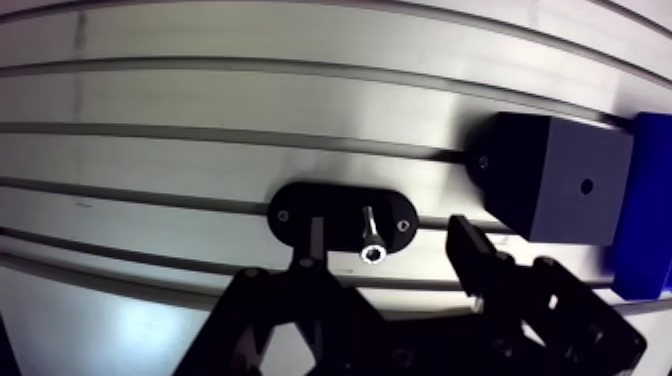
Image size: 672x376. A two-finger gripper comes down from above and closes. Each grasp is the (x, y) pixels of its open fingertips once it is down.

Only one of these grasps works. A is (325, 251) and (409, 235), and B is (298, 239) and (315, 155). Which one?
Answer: A

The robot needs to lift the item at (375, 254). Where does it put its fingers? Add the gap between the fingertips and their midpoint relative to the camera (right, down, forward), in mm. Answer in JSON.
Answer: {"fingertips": [[354, 274], [362, 181]], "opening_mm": 64, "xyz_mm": [24, 24, 246]}

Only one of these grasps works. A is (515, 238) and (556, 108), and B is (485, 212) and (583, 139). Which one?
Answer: A

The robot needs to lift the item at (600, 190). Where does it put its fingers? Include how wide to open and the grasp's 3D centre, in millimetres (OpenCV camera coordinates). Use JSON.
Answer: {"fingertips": [[517, 238], [555, 108]], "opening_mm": 90, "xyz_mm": [140, -11, 220]}

